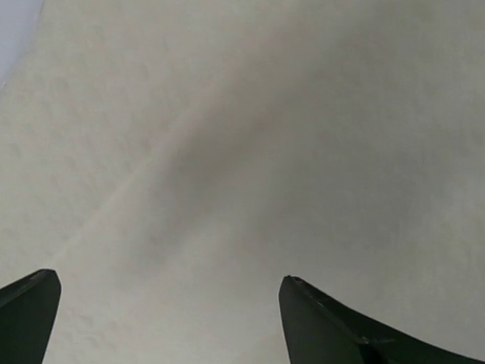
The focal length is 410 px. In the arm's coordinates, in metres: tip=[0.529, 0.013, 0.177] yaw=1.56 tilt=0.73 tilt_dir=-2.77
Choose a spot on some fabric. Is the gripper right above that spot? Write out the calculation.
Fabric: at (194, 143)
Spot straight below the gripper: (219, 238)
Error right in the image ≈ -0.015 m
Error up in the image ≈ 0.050 m
Image right, in the arm's axes = (cos(yaw), sin(yaw)) = (cos(1.56), sin(1.56)) = (0.011, 1.000)
Image up, in the arm's axes = (-sin(yaw), cos(yaw)) = (-1.000, 0.011)
Move = error right · image right + error up · image up = -0.015 · (0.011, 1.000) + 0.050 · (-1.000, 0.011) = (-0.050, -0.014) m
Goal = tip + move = (0.529, 0.013) + (-0.050, -0.014) = (0.479, -0.001) m
Distance to move = √((-0.050)² + (-0.014)²) = 0.052 m
Lined up (within 0.02 m)? 0.052 ≥ 0.02, so no
